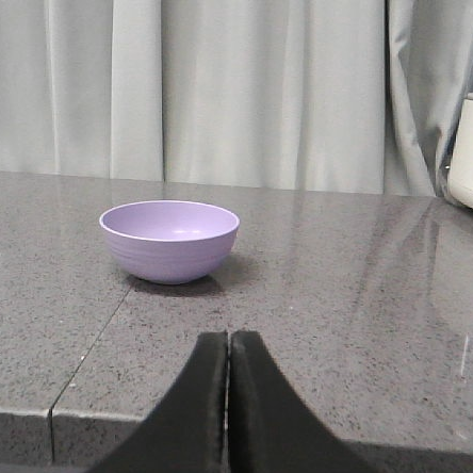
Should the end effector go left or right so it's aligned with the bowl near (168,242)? left
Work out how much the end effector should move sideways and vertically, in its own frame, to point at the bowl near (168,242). left: 49 millimeters and down: 93 millimeters
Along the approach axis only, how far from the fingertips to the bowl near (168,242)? about 318 millimeters
